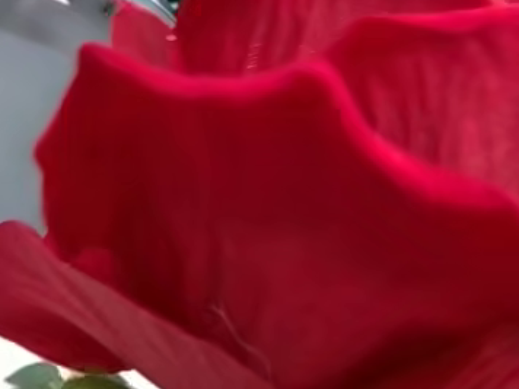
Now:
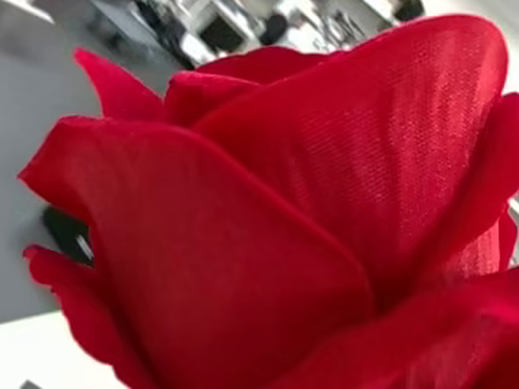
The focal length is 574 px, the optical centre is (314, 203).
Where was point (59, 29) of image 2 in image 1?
[75, 12]
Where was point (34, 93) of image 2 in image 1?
[54, 76]
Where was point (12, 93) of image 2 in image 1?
[32, 76]
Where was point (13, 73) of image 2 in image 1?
[33, 56]
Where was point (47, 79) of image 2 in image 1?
[66, 61]
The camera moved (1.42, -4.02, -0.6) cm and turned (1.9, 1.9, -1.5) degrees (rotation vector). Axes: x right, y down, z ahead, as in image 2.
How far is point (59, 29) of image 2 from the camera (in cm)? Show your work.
Same point in image 1: (75, 12)
Lens distortion: small
With the camera's turn undone = (75, 12) rotated by (-1.9, -1.9, 1.5) degrees = (60, 24)
Disparity in y = 24 − 29 = -5 px, too small to triangulate
Depth by eye ≈ 452.7 cm
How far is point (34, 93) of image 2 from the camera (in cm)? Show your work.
Same point in image 1: (54, 76)
Lens distortion: small
With the camera's turn undone = (54, 76) rotated by (-1.9, -1.9, 1.5) degrees = (36, 87)
Disparity in y = 87 − 93 = -6 px, too small to triangulate
Depth by eye ≈ 329.5 cm
